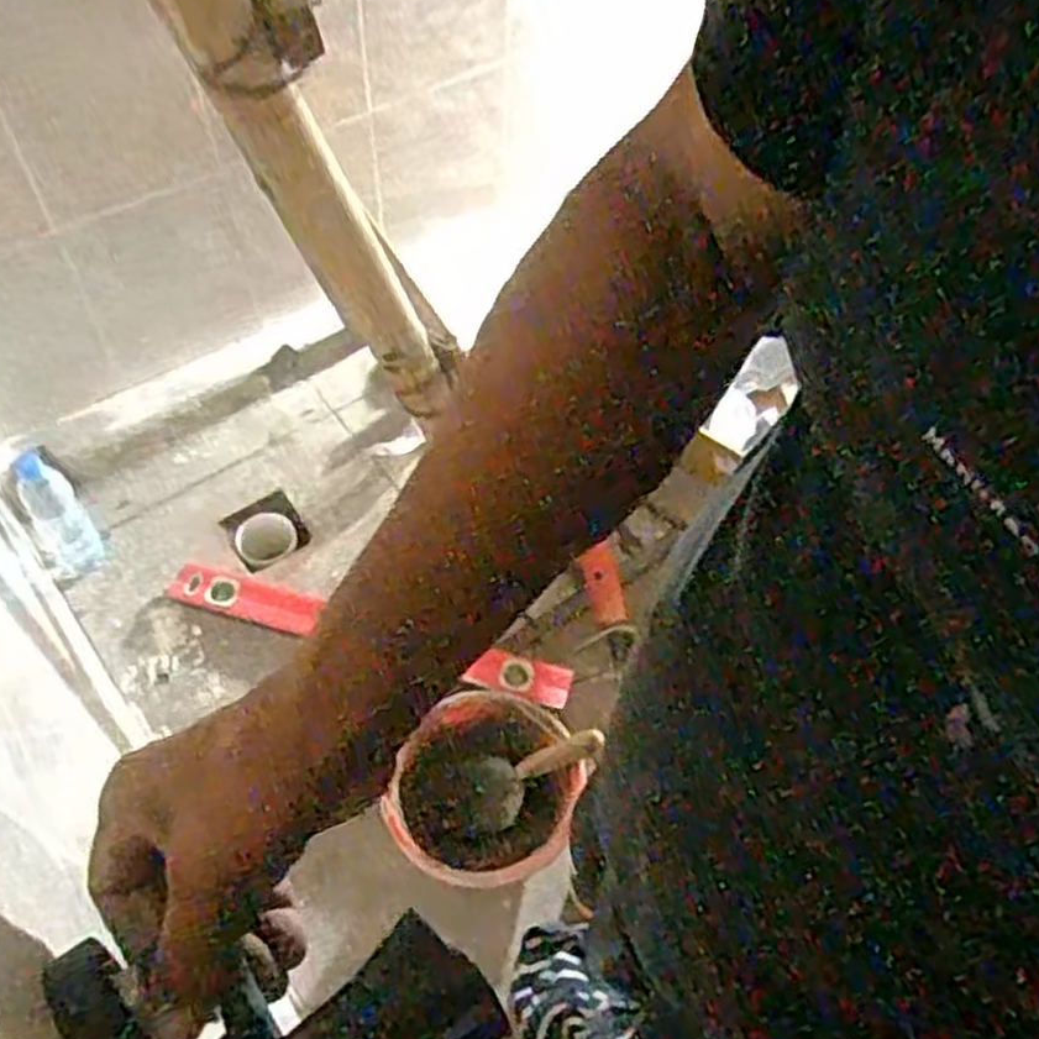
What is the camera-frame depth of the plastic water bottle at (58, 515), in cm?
138.0
